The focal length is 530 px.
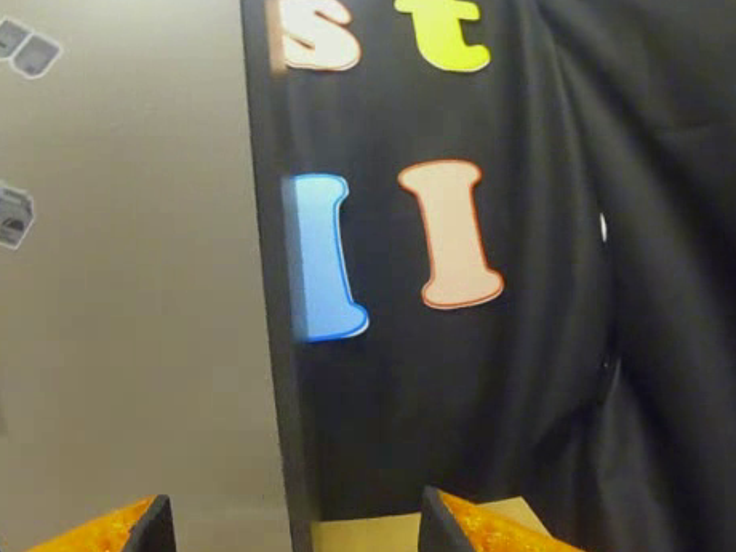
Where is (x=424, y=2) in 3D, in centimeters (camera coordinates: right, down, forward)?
(16.3, -75.3, 107.7)

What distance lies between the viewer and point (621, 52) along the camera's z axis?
867 mm

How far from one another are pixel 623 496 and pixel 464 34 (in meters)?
1.236

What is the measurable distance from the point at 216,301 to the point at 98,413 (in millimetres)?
132

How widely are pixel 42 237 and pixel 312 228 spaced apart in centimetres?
58.9

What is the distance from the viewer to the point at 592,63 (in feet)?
3.192

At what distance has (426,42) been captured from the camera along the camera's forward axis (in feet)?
3.492

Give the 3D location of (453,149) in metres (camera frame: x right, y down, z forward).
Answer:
(0.188, -0.304, 1.048)

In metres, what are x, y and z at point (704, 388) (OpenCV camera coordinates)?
(0.609, 0.214, 0.745)

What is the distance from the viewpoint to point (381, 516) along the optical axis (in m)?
0.991

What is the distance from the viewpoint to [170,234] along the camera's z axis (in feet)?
1.027

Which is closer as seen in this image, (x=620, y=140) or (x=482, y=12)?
(x=620, y=140)

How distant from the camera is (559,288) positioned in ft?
3.474

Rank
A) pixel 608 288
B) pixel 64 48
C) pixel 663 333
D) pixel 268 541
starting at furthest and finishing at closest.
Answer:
pixel 608 288 → pixel 663 333 → pixel 268 541 → pixel 64 48

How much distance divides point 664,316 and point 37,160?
0.993 m

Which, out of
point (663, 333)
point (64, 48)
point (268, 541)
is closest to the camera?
point (64, 48)

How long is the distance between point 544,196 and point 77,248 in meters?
0.986

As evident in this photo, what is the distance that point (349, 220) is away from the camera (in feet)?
3.137

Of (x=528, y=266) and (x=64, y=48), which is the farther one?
(x=528, y=266)

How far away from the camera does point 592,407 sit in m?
1.031

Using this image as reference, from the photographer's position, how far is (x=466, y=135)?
1063 millimetres

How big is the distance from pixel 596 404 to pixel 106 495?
1011 millimetres

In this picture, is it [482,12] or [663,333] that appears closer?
[663,333]
